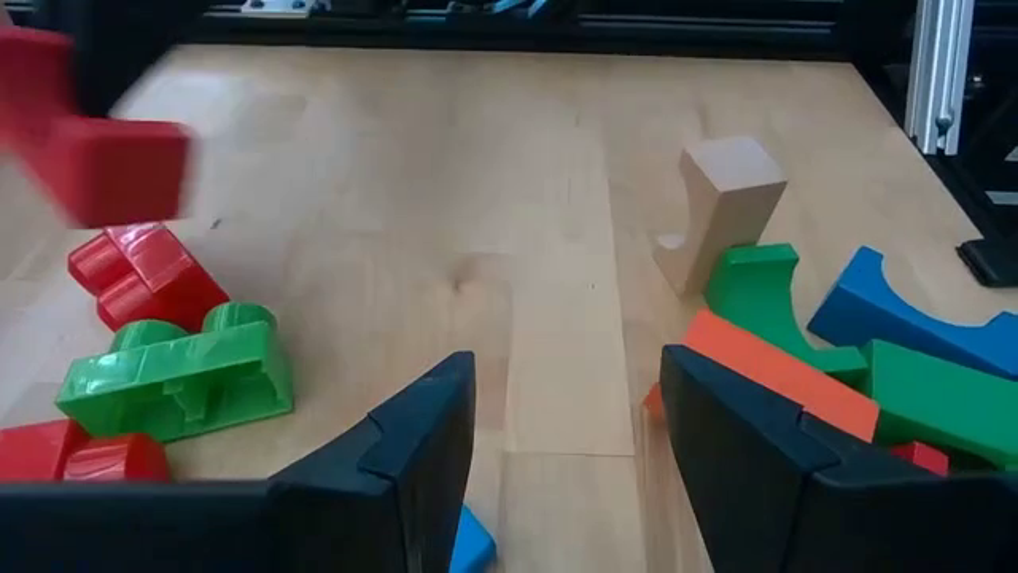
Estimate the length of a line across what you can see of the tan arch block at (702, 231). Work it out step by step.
Physical size ≈ 6.8 cm
Opposite edges: (674, 288), (749, 137)
Size in pixels = √((749 - 674)² + (288 - 137)²) = 169 px
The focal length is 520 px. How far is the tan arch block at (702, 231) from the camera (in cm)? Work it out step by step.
Depth = focal length × physical size / size in pixels = 520 × 6.8 / 169 = 20.9 cm
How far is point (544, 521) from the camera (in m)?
0.17
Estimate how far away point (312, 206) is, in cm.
26.7
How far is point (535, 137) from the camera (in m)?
0.31
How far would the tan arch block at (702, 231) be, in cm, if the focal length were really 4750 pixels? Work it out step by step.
Depth = focal length × physical size / size in pixels = 4750 × 6.8 / 169 = 191.1 cm
